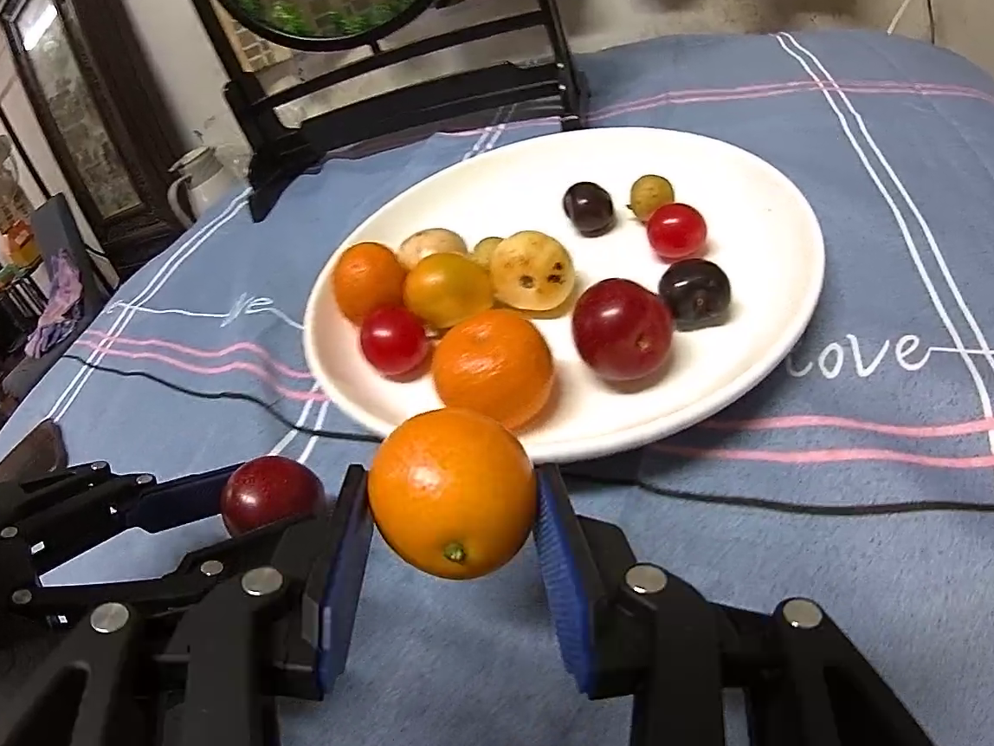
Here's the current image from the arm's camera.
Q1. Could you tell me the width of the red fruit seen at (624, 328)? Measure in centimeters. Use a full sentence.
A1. The breadth of the red fruit seen at (624, 328) is about 3.8 centimetres.

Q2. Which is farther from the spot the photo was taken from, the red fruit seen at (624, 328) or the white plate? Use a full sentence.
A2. Measured from the camera, the farther of the red fruit seen at (624, 328) and the white plate is the white plate.

